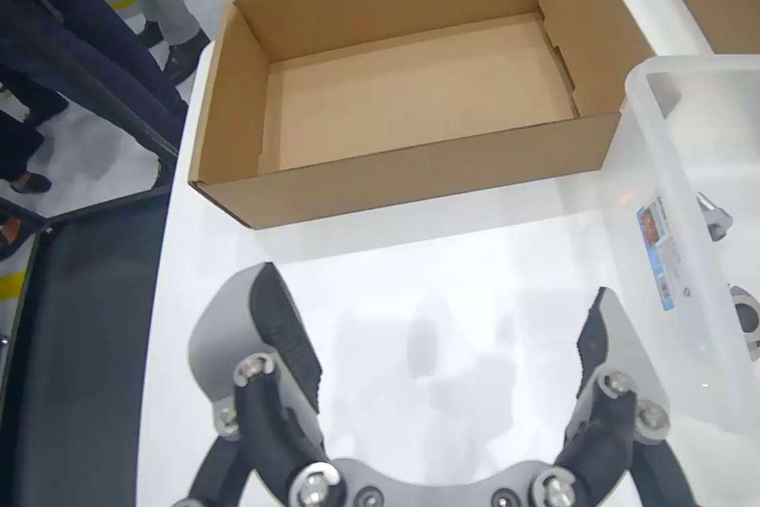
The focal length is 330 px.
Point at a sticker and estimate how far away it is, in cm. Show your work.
Location: (660, 244)
Opposite edges: (648, 203), (676, 299)
Size in pixels = sqrt((676 - 648)**2 + (299 - 203)**2) = 100 px
Actual size ~ 5.4 cm
Distance from the camera = focal length * actual size / size in pixels = 330 * 5.4 / 100 = 17.8 cm
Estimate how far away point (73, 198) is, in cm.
104.4
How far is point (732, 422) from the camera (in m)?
0.130
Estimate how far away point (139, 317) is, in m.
0.425
